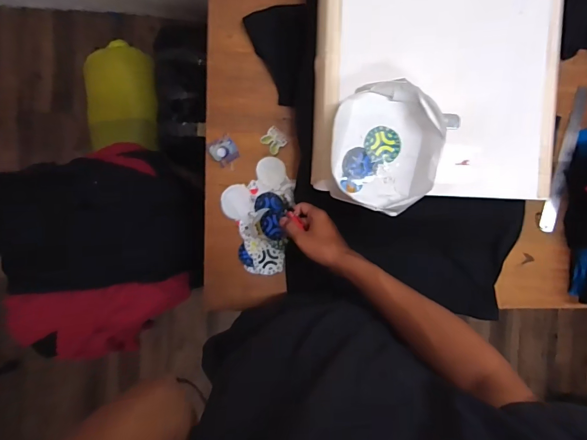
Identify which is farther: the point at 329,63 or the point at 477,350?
the point at 329,63

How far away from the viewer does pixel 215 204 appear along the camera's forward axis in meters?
0.719

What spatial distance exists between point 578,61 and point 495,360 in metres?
0.727

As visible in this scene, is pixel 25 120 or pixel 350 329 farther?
pixel 25 120

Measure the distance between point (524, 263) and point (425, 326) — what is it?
47.0 cm

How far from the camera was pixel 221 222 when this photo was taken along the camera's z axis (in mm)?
723

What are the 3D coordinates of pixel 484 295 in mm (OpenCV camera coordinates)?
(392, 154, 717)

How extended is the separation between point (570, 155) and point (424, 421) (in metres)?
0.729

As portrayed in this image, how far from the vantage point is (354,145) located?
565 mm

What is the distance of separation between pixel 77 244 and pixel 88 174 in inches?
6.53

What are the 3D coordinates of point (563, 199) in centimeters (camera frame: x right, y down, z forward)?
(59.1, -4.4, 74.9)

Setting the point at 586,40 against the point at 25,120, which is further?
the point at 25,120

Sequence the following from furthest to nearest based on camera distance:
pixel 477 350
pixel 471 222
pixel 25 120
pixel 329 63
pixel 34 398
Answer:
pixel 25 120 > pixel 34 398 > pixel 471 222 > pixel 329 63 > pixel 477 350

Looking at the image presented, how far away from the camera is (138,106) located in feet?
4.389

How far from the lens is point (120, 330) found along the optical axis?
896 mm

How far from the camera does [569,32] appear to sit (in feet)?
2.329

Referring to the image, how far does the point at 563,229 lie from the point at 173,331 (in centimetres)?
137.8

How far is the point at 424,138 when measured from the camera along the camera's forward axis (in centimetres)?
55.3

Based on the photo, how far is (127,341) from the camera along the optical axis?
950 millimetres

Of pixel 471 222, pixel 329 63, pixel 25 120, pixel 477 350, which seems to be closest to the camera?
pixel 477 350

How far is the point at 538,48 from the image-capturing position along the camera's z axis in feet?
1.846

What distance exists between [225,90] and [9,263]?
2.224 ft

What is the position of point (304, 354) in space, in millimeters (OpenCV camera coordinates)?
(14, 152, 415)
